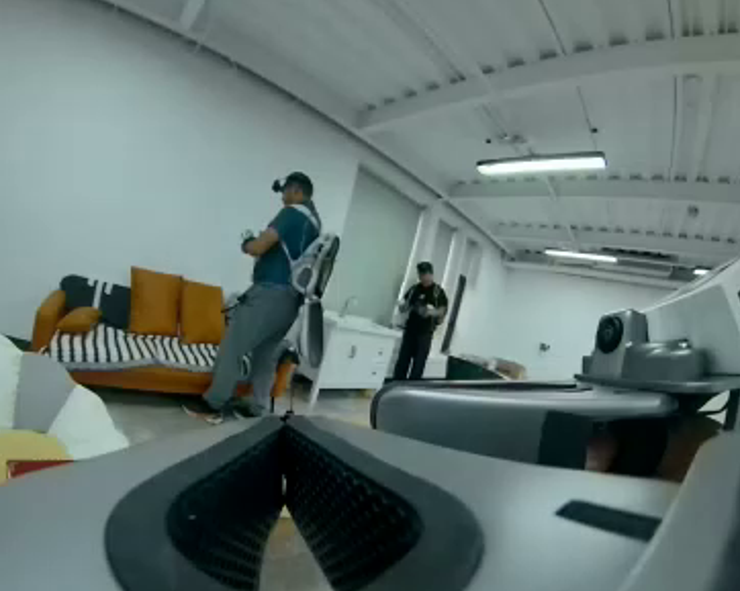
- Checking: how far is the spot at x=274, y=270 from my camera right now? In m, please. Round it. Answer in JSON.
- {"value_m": 1.76}
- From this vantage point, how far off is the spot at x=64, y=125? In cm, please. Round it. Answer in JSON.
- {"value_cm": 121}
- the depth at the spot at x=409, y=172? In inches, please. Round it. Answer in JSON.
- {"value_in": 148}
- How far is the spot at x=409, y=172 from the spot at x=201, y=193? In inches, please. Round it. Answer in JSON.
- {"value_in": 103}
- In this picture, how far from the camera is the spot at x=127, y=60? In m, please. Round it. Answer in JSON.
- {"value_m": 1.39}
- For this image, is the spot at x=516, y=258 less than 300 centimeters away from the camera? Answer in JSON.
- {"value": false}
